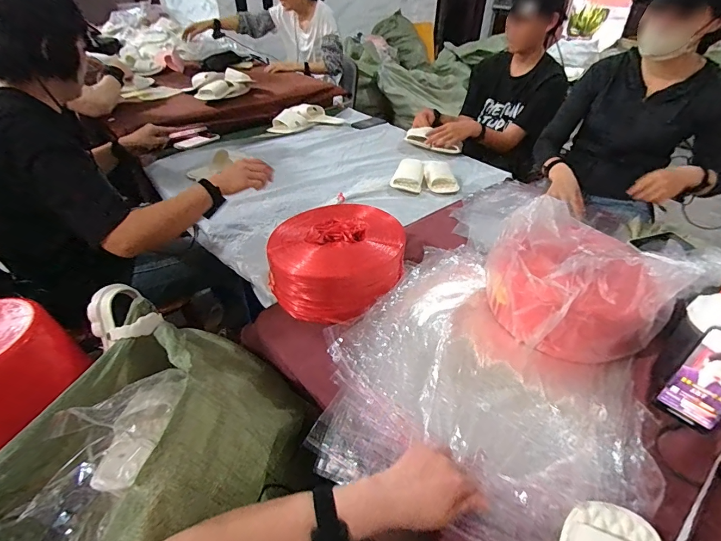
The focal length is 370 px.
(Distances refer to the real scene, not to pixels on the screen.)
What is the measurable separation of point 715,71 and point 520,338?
3.310ft

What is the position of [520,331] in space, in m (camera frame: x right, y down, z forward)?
(0.283, 0.108, 0.657)

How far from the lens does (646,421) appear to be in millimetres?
582

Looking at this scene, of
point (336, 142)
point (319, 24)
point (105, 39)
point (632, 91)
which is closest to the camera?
point (105, 39)

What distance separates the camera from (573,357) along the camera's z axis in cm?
64.3

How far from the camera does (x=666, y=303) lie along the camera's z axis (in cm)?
60.4

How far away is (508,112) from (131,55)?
6.719 feet

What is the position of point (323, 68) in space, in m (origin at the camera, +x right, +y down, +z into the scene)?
(-0.222, -1.203, 2.216)

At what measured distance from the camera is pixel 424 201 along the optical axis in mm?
1162

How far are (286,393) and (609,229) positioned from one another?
967 mm

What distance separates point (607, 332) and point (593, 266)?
0.108 meters

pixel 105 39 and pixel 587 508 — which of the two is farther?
pixel 105 39

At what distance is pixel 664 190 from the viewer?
3.360 ft

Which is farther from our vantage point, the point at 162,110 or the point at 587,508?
the point at 162,110

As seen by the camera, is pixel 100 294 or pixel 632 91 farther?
pixel 632 91

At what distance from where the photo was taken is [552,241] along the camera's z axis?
676mm

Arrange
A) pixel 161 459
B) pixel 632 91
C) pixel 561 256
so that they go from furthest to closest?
pixel 632 91, pixel 561 256, pixel 161 459

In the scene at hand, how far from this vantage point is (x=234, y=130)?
1551mm

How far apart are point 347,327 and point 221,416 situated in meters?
0.276

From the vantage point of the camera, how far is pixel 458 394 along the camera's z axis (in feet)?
1.927

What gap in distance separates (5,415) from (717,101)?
1.845 m

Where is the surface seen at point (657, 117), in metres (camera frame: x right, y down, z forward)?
(0.892, -0.460, 1.116)

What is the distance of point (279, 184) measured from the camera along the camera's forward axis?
3.987 ft
